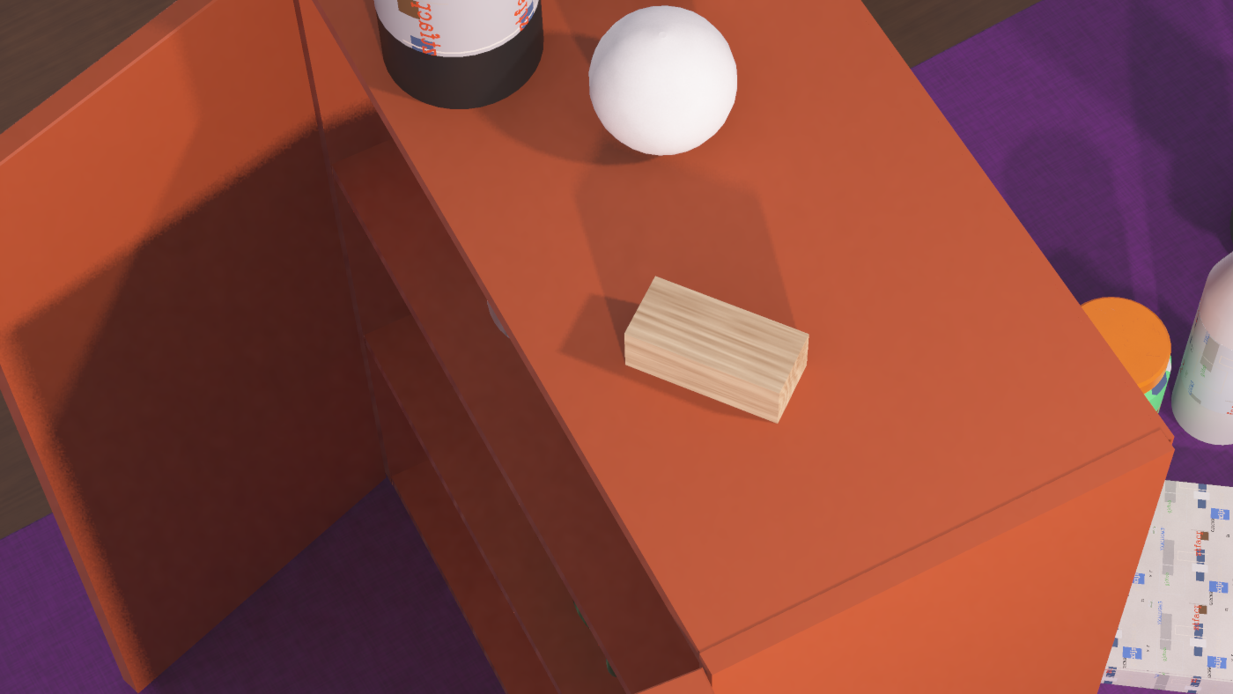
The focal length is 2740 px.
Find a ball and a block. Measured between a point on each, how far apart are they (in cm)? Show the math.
Ball: at (662, 80), depth ≈ 119.6 cm
Block: at (716, 349), depth ≈ 116.5 cm
Offset in the image plane ≈ 11.9 cm
Depth offset = 119.6 − 116.5 = 3.1 cm
Distance = √(offset in the image plane² + depth offset²) = √(11.9² + 3.1²) = 12.3 cm
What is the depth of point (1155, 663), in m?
1.674
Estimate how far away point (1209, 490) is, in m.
1.735
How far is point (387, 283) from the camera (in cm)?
158.3
